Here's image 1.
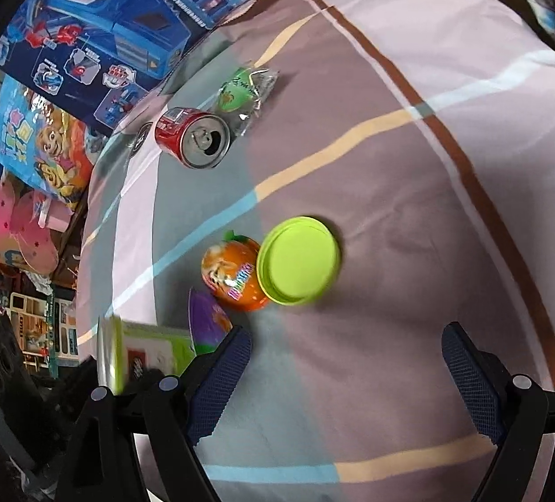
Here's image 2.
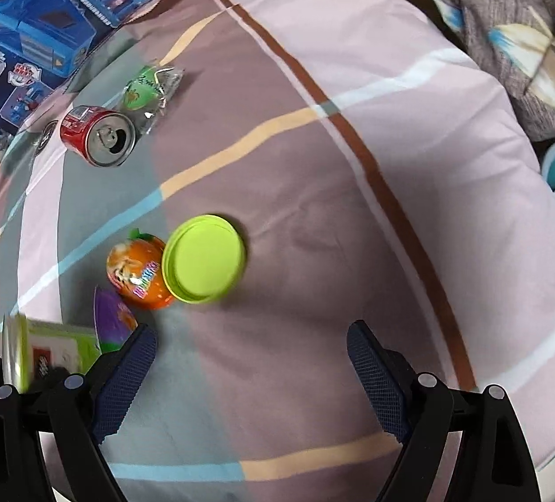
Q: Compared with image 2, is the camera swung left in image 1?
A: Yes
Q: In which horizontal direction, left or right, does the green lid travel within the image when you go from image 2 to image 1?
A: Right
